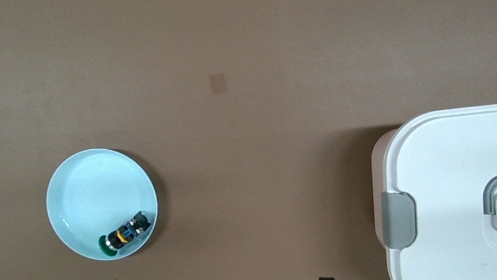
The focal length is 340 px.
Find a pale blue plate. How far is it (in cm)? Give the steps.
Pixel: (98, 189)
Opposite edges: (47, 204), (157, 204)
Span in pixels = 157 − 47 = 110 px
Real span ≈ 18.5 cm
Depth = focal length × real span / span in pixels = 340 × 18.5 / 110 = 57.2 cm
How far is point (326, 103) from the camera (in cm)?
52.0
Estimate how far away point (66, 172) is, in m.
0.552
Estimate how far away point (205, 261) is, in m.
0.559
